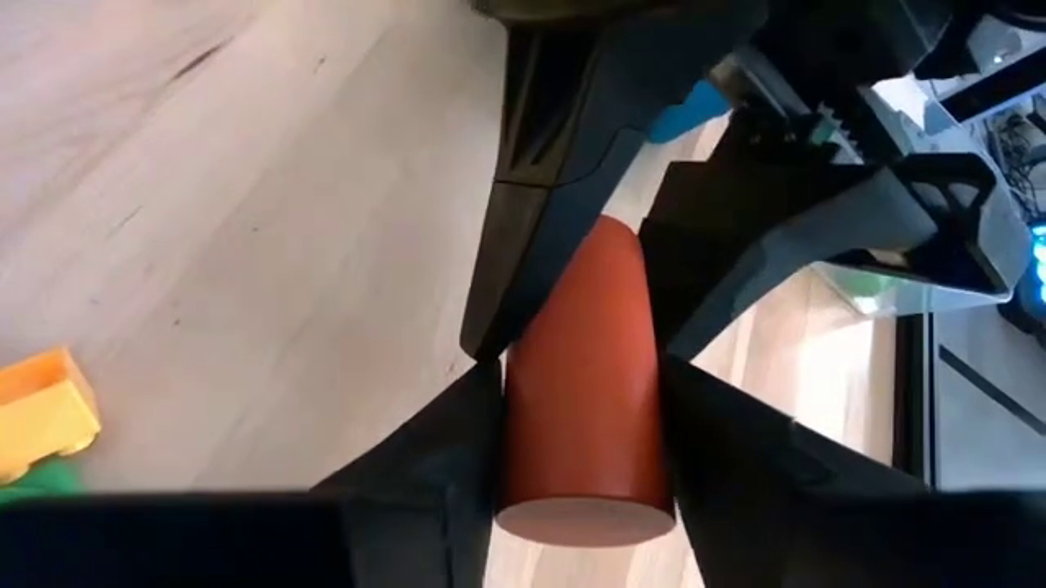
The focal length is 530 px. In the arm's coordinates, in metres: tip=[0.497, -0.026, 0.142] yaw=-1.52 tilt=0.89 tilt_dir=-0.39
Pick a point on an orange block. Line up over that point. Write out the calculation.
Orange block: at (49, 410)
Going straight down, the gripper lands at: (566, 383)
Error right in the picture ≈ -0.106 m
Error up in the picture ≈ 0.002 m
Picture right, in the arm's axes = (cos(yaw), sin(yaw)) = (cos(-1.52), sin(-1.52)) = (0.051, -0.999)
Picture up, in the arm's axes = (-sin(yaw), cos(yaw)) = (0.999, 0.051)
Move = error right * picture right + error up * picture up = -0.106 * (0.051, -0.999) + 0.002 * (0.999, 0.051) = (-0.003, 0.106) m
Target = tip + move = (0.497, -0.026) + (-0.003, 0.106) = (0.494, 0.080) m
Distance to move = sqrt((-0.003)^2 + 0.106^2) = 0.106 m
Lined up before the move (within 0.02 m)? 0.106 >= 0.02, so no
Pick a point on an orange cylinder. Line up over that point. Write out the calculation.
Orange cylinder: at (585, 497)
Going straight down, the gripper lands at: (566, 383)
Error right in the picture ≈ -0.012 m, ignoring height (the point only appears right of the landing spot because of the viewpoint)
Error up in the picture ≈ -0.023 m
Picture right, in the arm's axes = (cos(yaw), sin(yaw)) = (cos(-1.52), sin(-1.52)) = (0.051, -0.999)
Picture up, in the arm's axes = (-sin(yaw), cos(yaw)) = (0.999, 0.051)
Move = error right * picture right + error up * picture up = -0.012 * (0.051, -0.999) + (-0.023) * (0.999, 0.051) = (-0.024, 0.011) m
Target = tip + move = (0.497, -0.026) + (-0.024, 0.011) = (0.473, -0.015) m
Distance to move = sqrt((-0.024)^2 + 0.011^2) = 0.026 m
Lined up before the move (within 0.02 m)? 0.026 >= 0.02, so no
